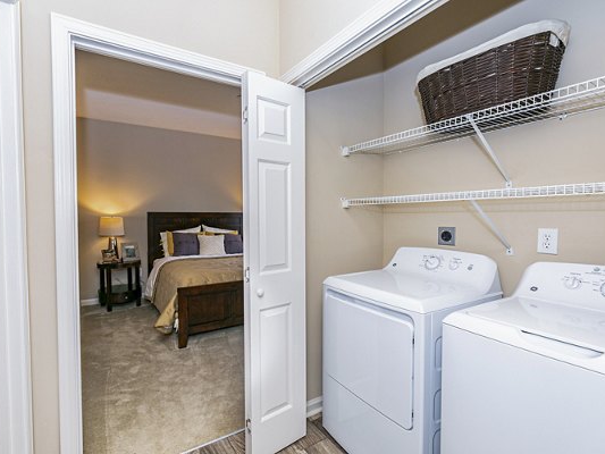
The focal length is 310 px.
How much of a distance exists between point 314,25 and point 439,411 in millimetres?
1804

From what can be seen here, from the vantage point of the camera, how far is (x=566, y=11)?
4.49 feet

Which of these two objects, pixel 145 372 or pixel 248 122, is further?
pixel 145 372

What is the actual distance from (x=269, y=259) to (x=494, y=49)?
51.0 inches

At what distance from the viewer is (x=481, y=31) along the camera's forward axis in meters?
1.67

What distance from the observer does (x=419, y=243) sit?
2.00 m

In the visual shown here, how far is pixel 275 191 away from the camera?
62.9 inches

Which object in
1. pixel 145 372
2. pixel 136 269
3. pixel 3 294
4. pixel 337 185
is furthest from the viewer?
pixel 136 269

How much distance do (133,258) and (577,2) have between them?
16.0ft

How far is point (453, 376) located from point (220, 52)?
1736 mm

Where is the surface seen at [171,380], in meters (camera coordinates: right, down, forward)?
(-1.00, 1.17, 2.32)

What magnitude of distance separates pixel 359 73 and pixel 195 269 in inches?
97.8

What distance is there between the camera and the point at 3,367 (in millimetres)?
1100

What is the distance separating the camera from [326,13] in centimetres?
143

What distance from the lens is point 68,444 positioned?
122 cm

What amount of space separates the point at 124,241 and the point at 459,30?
458 centimetres

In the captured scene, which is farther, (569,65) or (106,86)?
(106,86)

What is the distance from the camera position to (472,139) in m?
1.72

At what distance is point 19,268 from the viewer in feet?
3.65

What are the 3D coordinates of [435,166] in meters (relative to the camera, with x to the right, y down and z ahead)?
(0.79, -0.37, 1.92)

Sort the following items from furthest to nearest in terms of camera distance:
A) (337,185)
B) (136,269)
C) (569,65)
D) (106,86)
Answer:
(136,269), (106,86), (337,185), (569,65)

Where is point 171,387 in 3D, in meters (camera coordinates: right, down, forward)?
(-0.96, 1.18, 2.23)

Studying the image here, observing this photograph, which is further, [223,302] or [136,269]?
[136,269]
